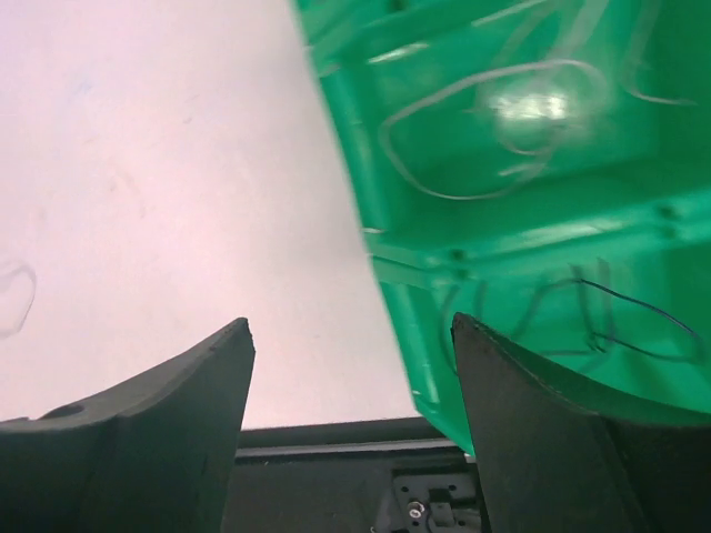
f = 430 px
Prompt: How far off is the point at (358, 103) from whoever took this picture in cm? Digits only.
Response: 22.3

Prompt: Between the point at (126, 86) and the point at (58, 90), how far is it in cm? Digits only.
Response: 5.5

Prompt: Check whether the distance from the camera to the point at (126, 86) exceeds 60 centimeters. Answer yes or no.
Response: no

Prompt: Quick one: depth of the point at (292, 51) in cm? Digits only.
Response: 26.0

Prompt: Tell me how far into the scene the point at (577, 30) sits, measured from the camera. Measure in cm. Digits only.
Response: 22.1

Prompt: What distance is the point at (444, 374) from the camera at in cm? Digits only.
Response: 27.9

